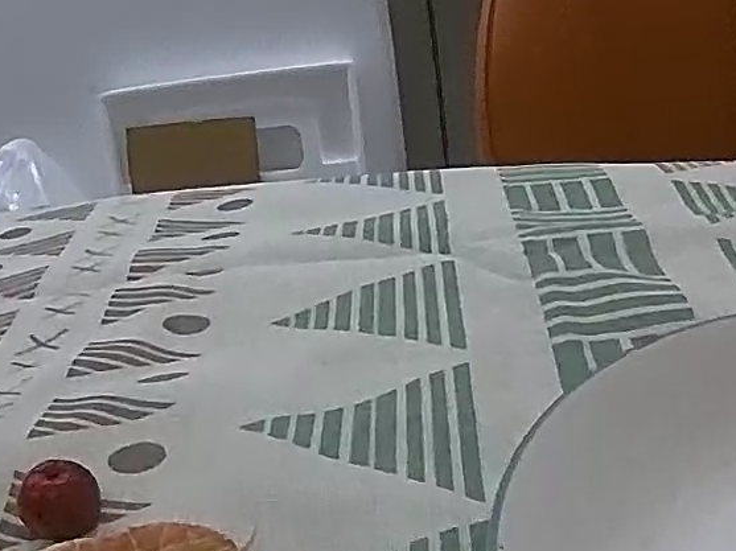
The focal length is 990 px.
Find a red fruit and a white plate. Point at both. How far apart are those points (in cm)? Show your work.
Red fruit: pixel (57, 496), depth ≈ 28.7 cm
White plate: pixel (689, 496), depth ≈ 23.3 cm
Gap across the image ≈ 16.9 cm
Depth gap = 28.7 - 23.3 = 5.4 cm
Straight-line distance = sqrt(gap across the image^2 + depth gap^2) = sqrt(16.9^2 + 5.4^2) = 17.7 cm
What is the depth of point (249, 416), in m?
0.32
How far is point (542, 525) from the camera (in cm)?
21.0
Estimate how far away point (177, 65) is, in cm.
173.1
